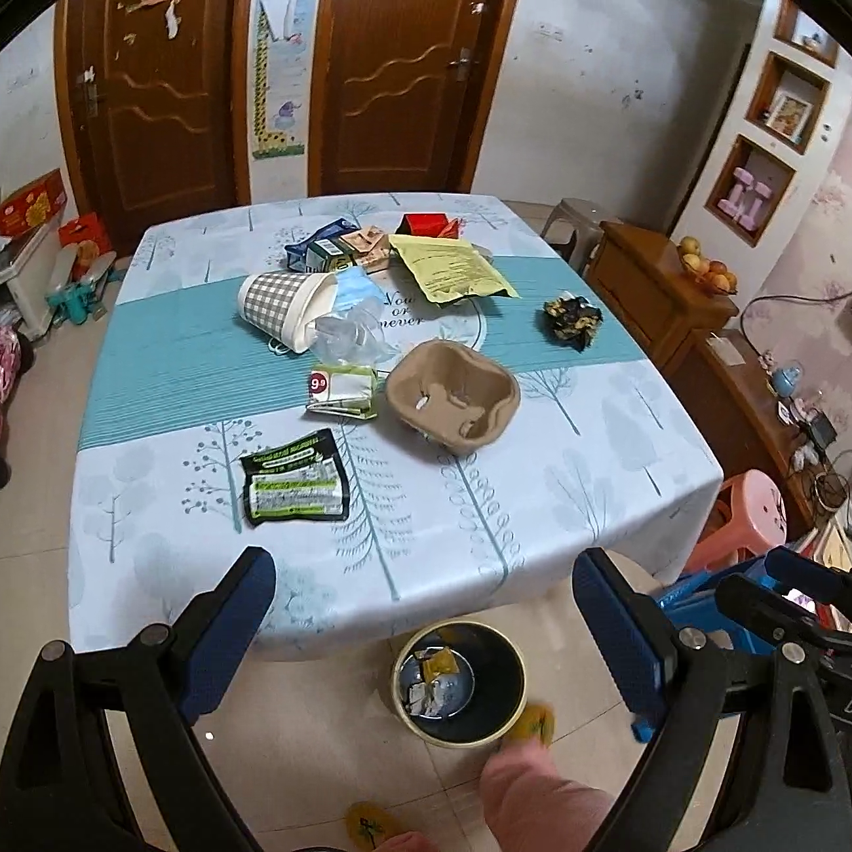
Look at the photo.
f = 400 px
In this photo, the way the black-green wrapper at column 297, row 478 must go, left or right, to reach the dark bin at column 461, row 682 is right.
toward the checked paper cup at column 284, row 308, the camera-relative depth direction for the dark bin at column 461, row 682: closer
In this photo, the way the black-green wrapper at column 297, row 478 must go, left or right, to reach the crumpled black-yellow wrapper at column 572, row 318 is right.
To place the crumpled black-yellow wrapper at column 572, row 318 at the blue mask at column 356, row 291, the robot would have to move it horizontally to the left in the image.
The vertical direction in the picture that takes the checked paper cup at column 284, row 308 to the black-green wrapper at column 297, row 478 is down.
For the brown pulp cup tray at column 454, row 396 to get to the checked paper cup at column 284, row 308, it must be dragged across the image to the left.
